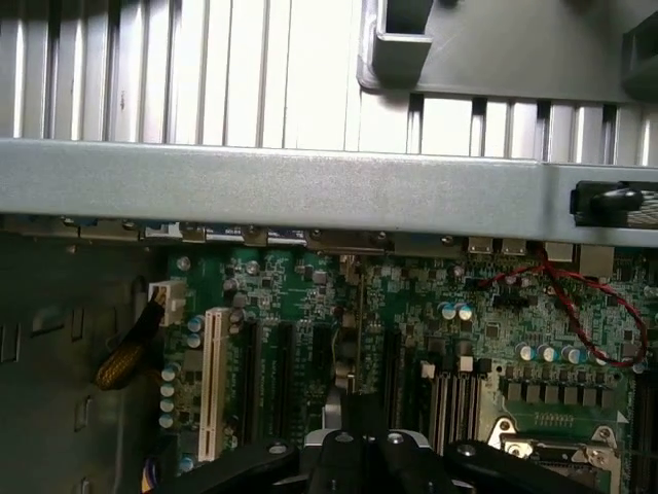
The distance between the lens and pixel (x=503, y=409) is 9.2 in.
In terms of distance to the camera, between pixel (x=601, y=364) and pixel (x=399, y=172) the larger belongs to pixel (x=601, y=364).
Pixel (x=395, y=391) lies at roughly 8.9 in from the camera.
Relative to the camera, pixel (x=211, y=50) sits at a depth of 10.1 in.
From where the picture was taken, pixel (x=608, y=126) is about 9.7 in away.
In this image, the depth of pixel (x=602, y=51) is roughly 9.6 in.
